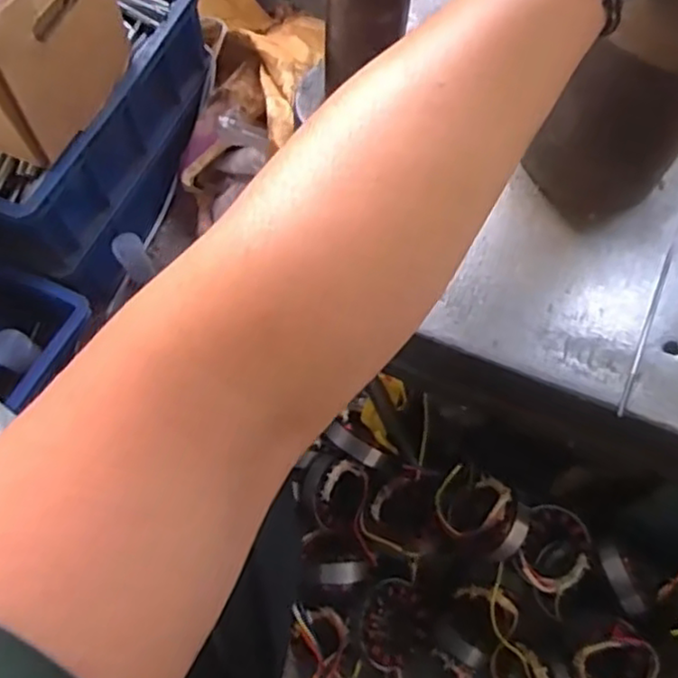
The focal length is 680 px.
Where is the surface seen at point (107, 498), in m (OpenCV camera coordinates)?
(-0.064, 0.043, 0.199)

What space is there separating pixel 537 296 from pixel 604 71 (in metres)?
0.179

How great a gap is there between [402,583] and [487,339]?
39.0 centimetres

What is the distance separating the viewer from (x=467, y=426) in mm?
828

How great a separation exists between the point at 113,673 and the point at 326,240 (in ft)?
0.444

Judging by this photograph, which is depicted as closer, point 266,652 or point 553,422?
point 266,652

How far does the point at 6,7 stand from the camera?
57.5 centimetres

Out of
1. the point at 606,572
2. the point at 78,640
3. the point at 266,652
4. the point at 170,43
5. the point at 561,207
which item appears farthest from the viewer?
the point at 170,43

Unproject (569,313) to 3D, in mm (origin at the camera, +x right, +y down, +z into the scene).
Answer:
(183, -22, 532)

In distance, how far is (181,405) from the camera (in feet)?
0.668

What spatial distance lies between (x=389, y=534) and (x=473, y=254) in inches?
14.93

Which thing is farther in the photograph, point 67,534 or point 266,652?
point 266,652

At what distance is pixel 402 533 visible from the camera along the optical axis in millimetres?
795

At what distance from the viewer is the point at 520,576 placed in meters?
0.785

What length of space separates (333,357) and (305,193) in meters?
0.055

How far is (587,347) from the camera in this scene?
0.524 meters

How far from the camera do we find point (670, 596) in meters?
0.736

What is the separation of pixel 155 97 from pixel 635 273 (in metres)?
0.628

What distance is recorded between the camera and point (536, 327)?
0.528m

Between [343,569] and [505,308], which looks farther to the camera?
[343,569]

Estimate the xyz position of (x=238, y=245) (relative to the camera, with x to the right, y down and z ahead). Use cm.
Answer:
(-3.1, -3.0, 21.0)

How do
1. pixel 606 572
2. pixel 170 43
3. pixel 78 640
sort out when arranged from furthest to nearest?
1. pixel 170 43
2. pixel 606 572
3. pixel 78 640

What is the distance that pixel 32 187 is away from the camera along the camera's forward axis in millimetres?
748
